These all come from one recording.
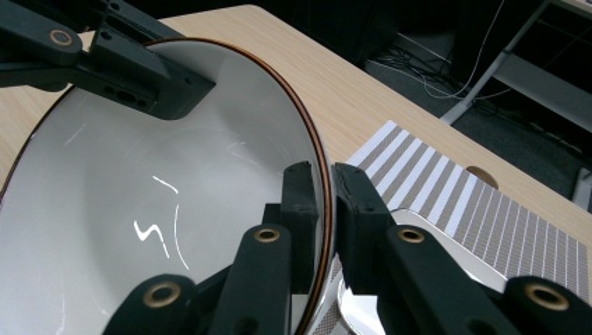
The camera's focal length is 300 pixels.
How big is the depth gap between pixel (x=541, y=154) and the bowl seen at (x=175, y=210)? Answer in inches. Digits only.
66.2
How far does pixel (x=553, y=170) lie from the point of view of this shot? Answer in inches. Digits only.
68.2
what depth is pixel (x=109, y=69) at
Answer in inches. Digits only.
3.8
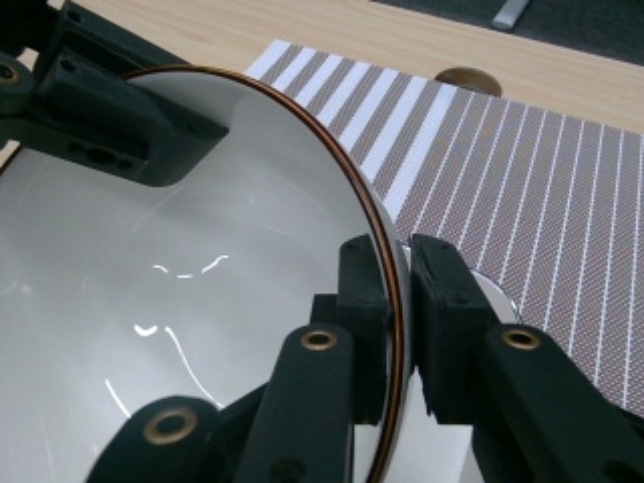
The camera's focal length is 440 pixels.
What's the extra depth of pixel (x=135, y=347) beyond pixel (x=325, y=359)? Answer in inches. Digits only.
2.9
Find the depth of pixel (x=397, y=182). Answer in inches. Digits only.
10.3
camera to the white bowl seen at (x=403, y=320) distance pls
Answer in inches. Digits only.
2.9
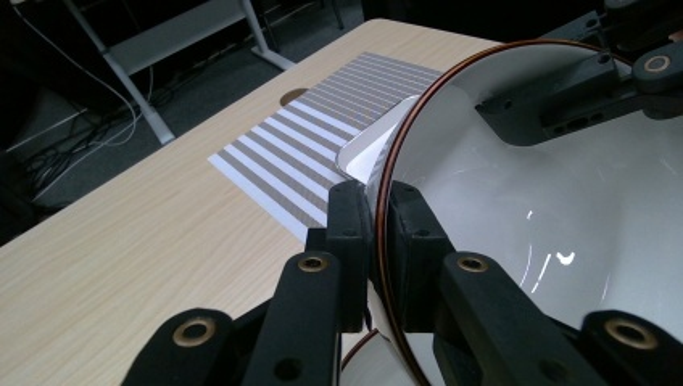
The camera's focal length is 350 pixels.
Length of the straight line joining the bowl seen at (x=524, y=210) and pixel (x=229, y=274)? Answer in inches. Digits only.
10.3
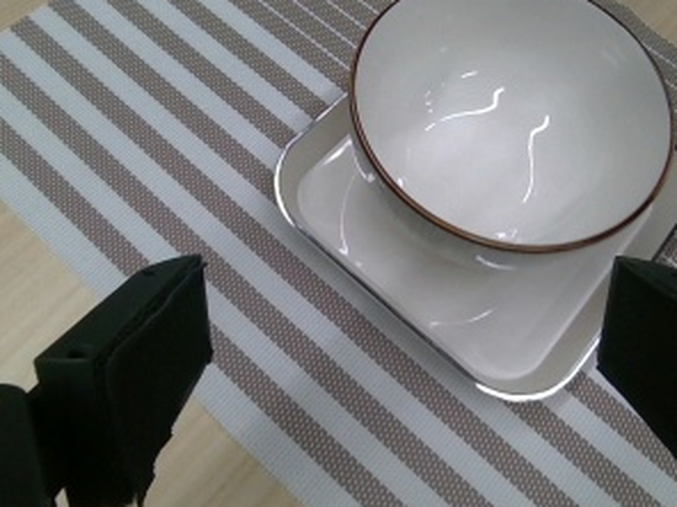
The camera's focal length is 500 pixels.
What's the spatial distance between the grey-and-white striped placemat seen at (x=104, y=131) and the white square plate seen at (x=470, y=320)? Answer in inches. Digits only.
7.6
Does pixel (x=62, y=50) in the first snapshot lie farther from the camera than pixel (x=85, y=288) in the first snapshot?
no
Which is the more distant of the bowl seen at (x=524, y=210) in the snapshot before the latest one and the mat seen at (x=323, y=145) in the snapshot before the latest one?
mat
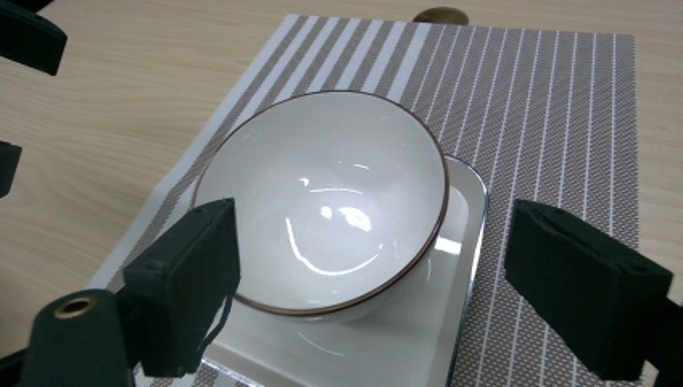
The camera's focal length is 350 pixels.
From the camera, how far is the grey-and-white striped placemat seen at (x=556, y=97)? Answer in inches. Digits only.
9.6
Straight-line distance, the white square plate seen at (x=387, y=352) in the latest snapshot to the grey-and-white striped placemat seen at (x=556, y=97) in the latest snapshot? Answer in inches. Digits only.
8.1
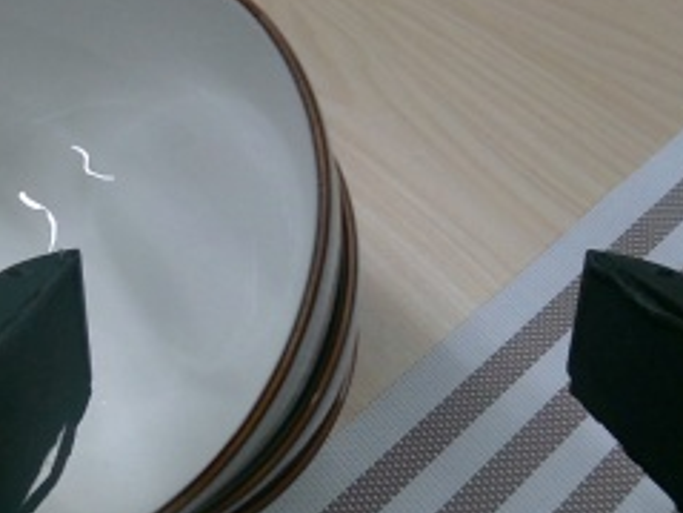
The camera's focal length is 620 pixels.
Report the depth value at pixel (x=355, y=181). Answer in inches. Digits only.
10.2
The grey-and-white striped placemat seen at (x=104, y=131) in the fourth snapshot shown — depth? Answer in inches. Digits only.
9.6
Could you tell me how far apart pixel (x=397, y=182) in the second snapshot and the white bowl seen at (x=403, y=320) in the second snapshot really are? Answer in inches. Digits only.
7.7
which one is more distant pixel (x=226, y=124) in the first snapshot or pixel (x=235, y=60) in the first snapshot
pixel (x=226, y=124) in the first snapshot
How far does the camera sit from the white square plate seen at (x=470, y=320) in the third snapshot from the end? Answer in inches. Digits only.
8.4
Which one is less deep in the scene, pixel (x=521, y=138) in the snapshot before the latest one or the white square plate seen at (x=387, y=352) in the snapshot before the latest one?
white square plate seen at (x=387, y=352) in the snapshot before the latest one
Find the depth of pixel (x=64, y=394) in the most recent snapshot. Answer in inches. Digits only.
3.2
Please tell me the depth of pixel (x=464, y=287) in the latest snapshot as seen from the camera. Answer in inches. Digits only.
9.3
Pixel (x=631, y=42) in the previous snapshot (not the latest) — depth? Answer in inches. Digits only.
10.2
